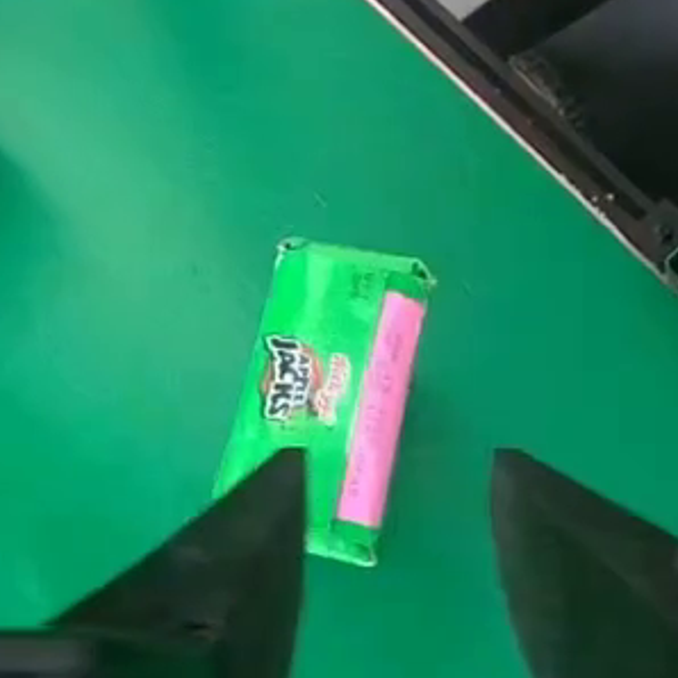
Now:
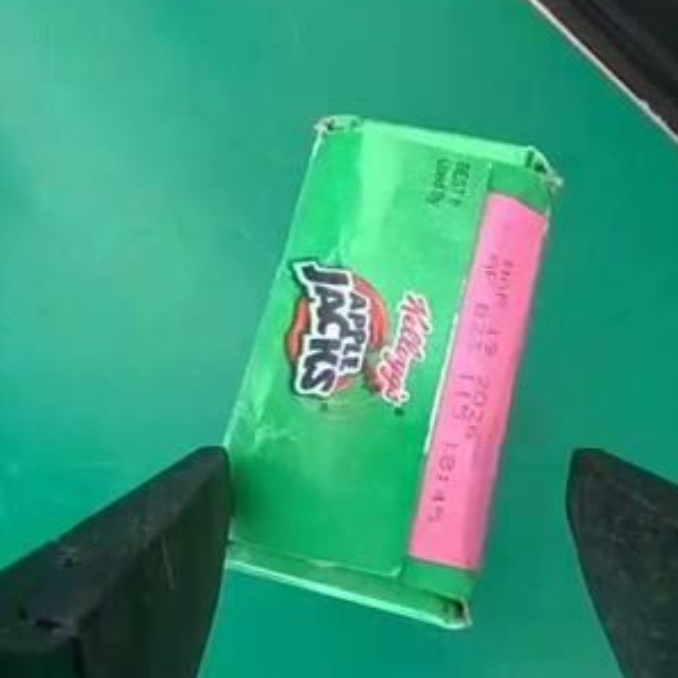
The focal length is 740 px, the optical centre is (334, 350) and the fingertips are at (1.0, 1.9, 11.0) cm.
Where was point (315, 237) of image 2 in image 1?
[278, 320]
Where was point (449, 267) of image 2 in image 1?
[362, 337]
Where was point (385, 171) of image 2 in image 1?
[321, 279]
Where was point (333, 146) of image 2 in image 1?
[289, 261]
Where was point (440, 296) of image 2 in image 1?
[355, 355]
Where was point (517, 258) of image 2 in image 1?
[404, 332]
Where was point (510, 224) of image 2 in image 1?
[400, 310]
